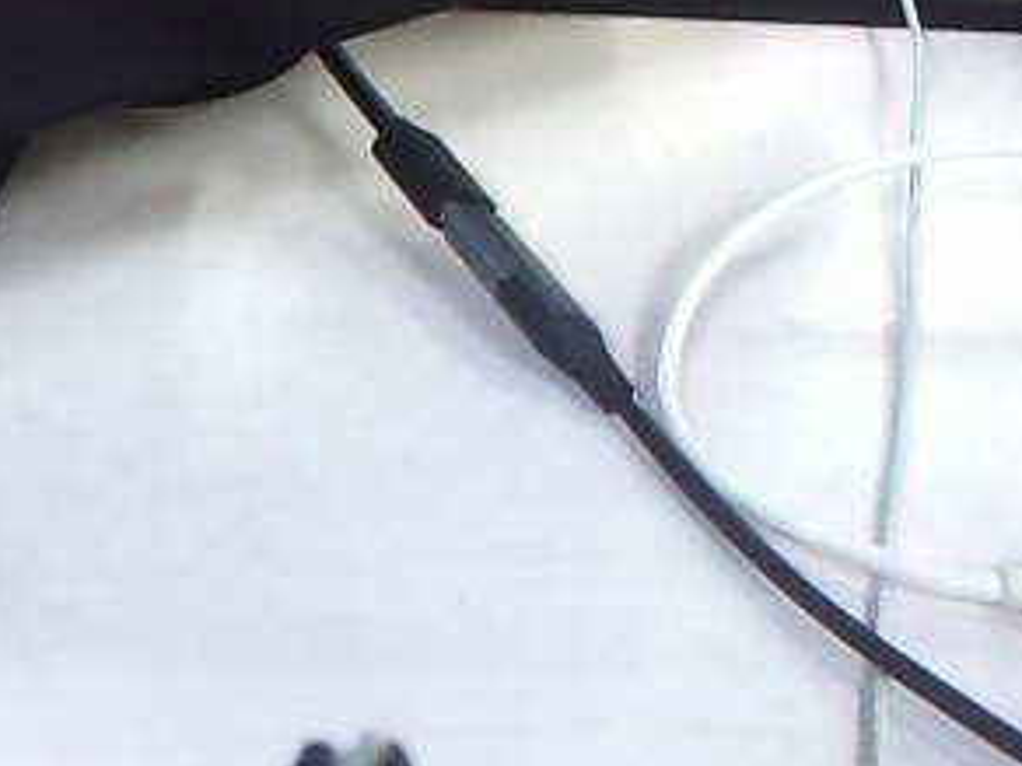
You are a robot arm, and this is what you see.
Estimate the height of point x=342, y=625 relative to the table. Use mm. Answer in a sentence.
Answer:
Measured up from the table, point x=342, y=625 is at 0 millimetres.
